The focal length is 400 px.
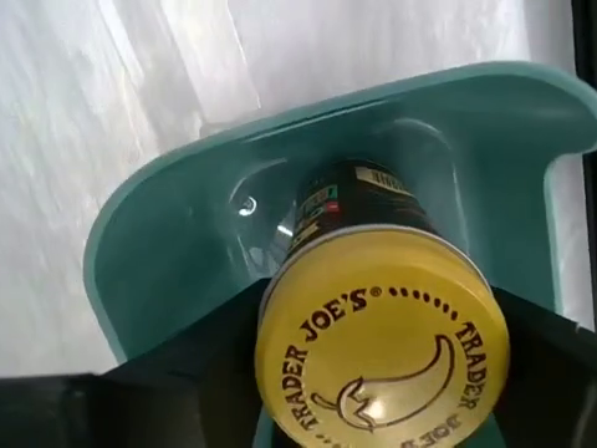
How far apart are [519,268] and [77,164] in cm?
19.6

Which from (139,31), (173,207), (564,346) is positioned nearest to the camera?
(564,346)

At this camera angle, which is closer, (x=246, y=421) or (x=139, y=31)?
(x=246, y=421)

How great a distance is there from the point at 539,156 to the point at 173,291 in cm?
13.2

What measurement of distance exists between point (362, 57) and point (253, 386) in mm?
139

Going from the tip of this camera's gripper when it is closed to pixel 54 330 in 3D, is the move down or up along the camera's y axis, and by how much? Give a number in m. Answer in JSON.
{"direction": "down", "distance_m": 0.034}

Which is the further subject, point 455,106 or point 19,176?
point 19,176

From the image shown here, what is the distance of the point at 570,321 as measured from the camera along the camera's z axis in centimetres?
7.3

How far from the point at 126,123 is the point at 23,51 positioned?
0.148 ft

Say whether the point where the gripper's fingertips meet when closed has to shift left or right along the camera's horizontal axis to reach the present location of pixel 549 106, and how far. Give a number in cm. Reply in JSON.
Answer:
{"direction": "right", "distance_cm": 4.8}

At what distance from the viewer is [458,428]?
0.07 m

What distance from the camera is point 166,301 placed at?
13.9cm

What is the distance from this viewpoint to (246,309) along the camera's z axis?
0.09 m

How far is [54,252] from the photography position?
0.20 meters

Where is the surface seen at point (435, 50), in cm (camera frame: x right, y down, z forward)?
(5.9, -7.4, 16.7)

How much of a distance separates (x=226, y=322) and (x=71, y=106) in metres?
0.14

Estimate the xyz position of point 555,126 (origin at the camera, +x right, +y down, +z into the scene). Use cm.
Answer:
(7.4, -2.8, 11.0)

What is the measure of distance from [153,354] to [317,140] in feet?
0.39

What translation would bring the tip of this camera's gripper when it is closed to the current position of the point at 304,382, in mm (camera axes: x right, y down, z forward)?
(-19, 10, -36)

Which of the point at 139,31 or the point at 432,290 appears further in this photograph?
the point at 139,31

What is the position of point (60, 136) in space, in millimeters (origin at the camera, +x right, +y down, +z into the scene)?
(-100, -37, 179)

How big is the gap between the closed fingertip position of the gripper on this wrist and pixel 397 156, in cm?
8.6

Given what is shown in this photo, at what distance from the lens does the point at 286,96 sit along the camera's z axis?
173 mm

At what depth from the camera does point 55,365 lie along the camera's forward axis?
8.51 inches

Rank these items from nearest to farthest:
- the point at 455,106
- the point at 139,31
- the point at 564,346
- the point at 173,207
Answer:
the point at 564,346, the point at 455,106, the point at 173,207, the point at 139,31

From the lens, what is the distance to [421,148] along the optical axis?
17.4 cm

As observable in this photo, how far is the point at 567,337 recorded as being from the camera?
2.58 inches
